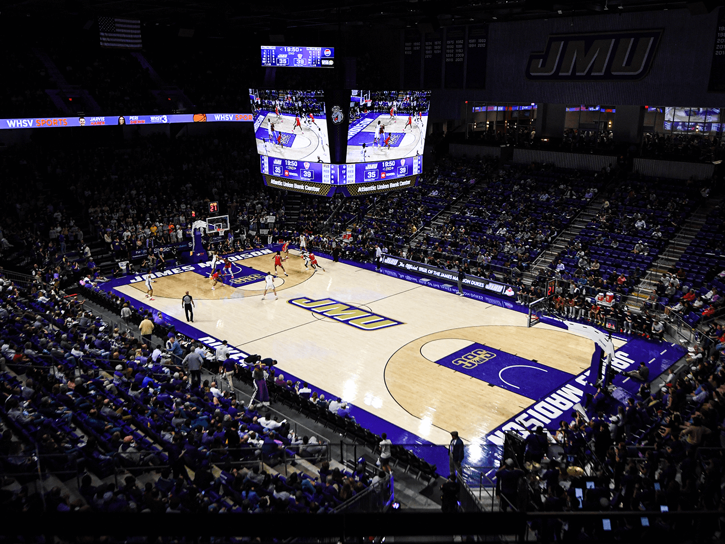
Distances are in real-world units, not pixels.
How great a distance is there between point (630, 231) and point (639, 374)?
36.5ft

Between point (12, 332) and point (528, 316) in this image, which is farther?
point (528, 316)

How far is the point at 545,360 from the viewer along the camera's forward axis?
61.2ft

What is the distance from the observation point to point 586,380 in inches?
679

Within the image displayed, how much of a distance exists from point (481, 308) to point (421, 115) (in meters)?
7.95

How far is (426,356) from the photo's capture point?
751 inches

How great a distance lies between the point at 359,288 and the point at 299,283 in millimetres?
2808

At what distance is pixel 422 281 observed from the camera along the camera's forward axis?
27195 mm

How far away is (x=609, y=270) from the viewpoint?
24.0 metres

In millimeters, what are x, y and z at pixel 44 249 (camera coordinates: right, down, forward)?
(-13953, -988, 26265)

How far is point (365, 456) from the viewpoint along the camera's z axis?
1270 centimetres

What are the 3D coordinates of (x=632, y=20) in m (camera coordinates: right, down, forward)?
(13.01, -12.12, 27.92)

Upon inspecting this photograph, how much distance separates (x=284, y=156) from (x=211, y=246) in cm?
1093

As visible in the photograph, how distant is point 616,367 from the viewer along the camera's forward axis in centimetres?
1772

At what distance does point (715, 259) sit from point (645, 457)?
14.0m

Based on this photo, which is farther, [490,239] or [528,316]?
[490,239]

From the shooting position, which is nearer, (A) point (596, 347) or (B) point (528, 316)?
(A) point (596, 347)

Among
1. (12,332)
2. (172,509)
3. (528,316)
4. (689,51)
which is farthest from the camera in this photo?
(689,51)

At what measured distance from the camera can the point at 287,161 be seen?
72.7ft

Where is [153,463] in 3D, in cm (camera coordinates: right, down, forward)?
(-352, 322, 1004)

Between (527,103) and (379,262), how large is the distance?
1315 centimetres

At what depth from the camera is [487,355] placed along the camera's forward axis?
19.1m

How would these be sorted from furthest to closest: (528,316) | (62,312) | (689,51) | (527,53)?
(527,53)
(689,51)
(528,316)
(62,312)
